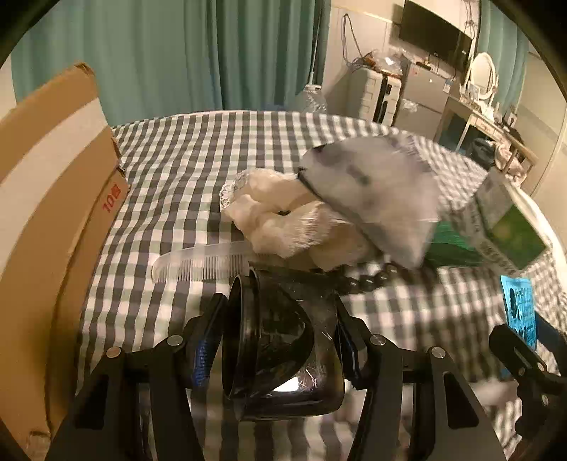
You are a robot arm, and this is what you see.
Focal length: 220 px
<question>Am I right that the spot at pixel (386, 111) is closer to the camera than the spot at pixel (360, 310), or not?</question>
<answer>No</answer>
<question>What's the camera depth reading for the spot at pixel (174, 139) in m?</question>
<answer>0.232 metres</answer>
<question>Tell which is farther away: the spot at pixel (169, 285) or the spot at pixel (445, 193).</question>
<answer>The spot at pixel (445, 193)</answer>
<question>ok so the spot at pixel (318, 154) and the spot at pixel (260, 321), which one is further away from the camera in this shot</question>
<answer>The spot at pixel (318, 154)</answer>
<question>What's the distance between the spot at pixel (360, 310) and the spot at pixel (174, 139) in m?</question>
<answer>0.272 metres</answer>
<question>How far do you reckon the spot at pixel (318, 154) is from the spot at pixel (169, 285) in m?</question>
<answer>0.122 metres</answer>
